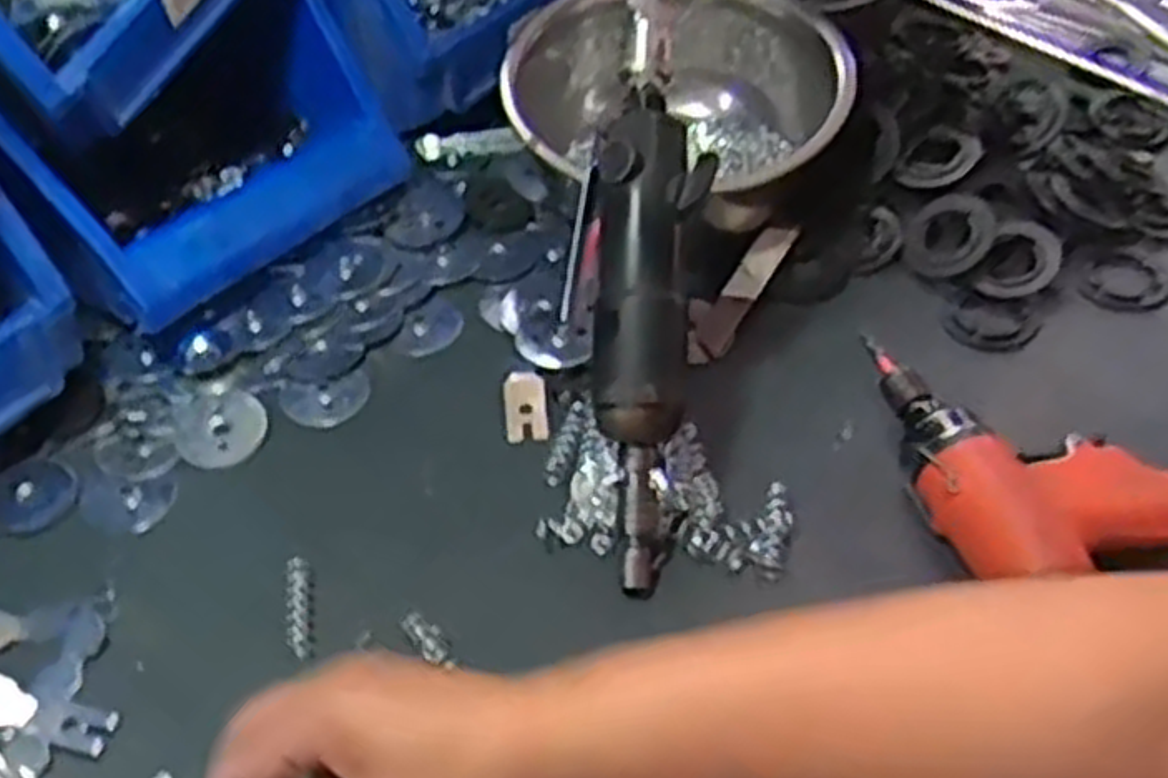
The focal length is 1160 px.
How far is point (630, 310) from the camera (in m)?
0.493
